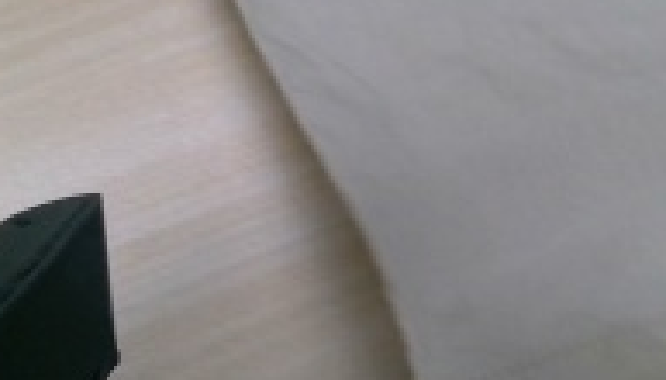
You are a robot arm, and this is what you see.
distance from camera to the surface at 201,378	130mm
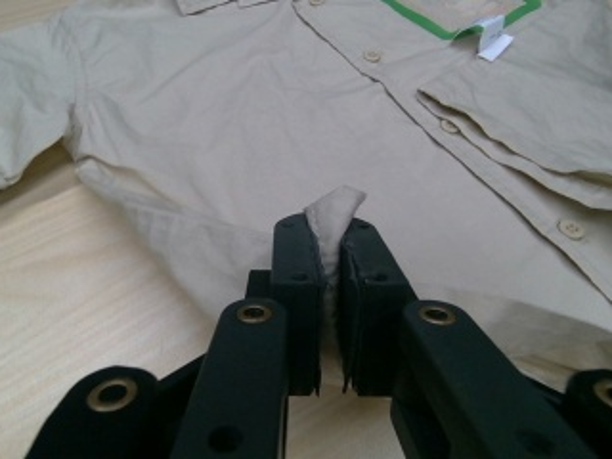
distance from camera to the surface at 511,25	287mm
